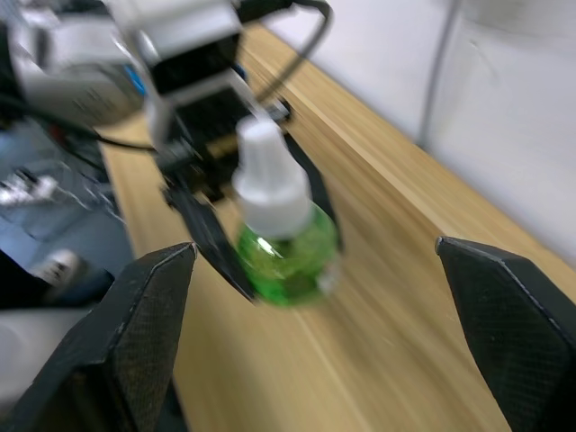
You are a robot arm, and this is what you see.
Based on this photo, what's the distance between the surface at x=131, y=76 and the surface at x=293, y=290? 6.7 in
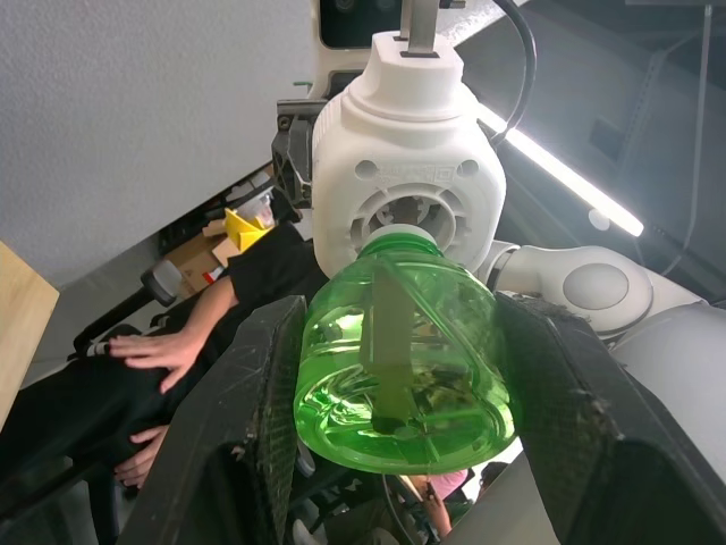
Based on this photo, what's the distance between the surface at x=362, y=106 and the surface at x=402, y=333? 2.2 in
